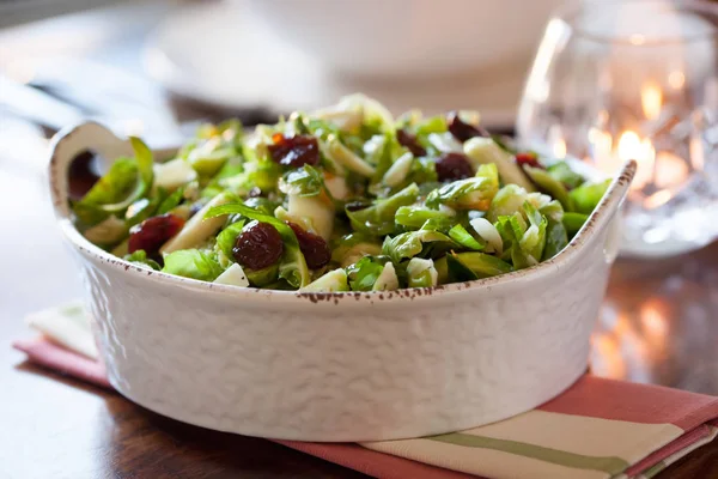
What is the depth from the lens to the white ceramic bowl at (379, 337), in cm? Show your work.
Edge pixels: (51, 205), (619, 249)
Physical span parallel to the image plane ≈ 18.3 cm
Apparent span = sqrt((619 - 51)^2 + (249 - 205)^2) = 570 px
Focal length ≈ 1550 px
Distance from the camera = focal length * physical span / apparent span = 1550 * 18.3 / 570 = 49.8 cm
